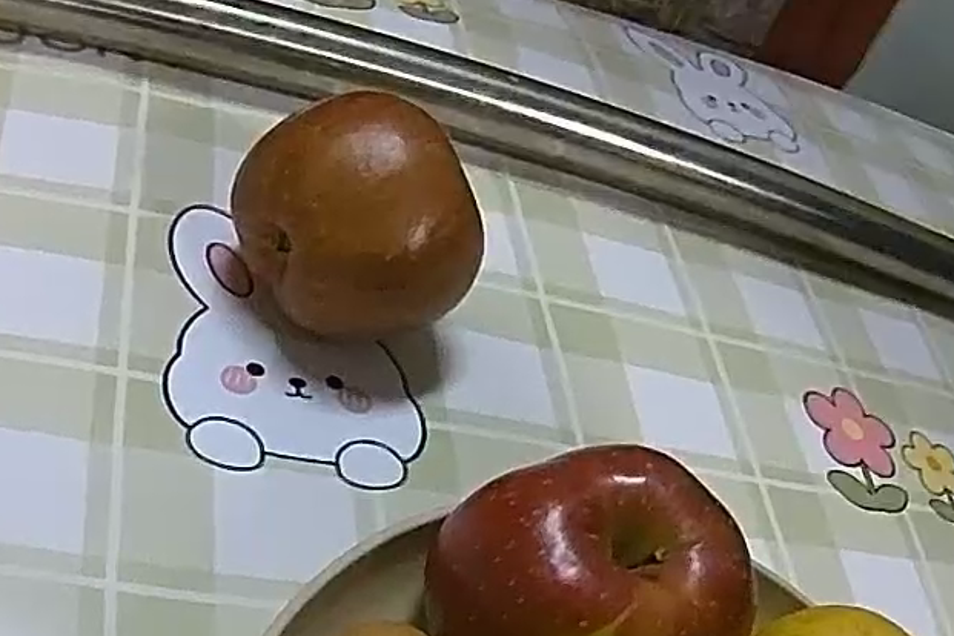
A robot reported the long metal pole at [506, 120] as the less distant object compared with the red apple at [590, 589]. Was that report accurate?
No.
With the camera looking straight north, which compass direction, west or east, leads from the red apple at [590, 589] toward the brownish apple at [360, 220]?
West.
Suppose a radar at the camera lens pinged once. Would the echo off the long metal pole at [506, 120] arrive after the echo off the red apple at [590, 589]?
Yes.
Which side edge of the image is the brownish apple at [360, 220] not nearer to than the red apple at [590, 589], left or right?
Right.
